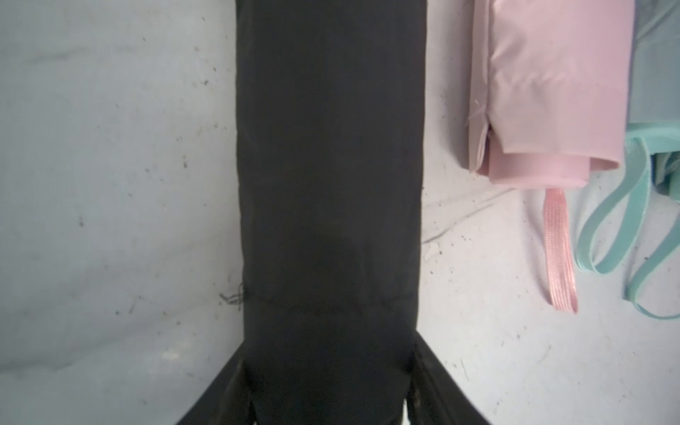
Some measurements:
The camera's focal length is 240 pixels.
Tell me whether the point at (202,107) is closer to the camera than the point at (536,196). Return JSON.
Answer:
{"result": true}
Tell me the distance from the camera to the point at (165,250). I need it in inches. A rough figure will do. Return JSON.
Answer:
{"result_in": 4}
For this image, determine the depth of the point at (65,196). I need it in inches. A rough figure will do. Return JSON.
Answer:
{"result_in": 3}
depth from camera for the point at (164,31)
I need it in inches. A rough figure will do. Return JSON.
Answer:
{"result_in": 4}
What is the direct line distance between the point at (165,250) and the point at (202,107)? I need it in inches. A rough figure will do. Return JSON.
Answer:
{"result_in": 2}
dist the point at (227,312) to the point at (65,196)? I need it in inches. A rough figure will do. Return JSON.
Answer:
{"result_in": 3}
What is the true 3D distance from the point at (65,236) to the point at (164,31)? I need it in inches. A rough figure will do. Return JSON.
Answer:
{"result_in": 3}
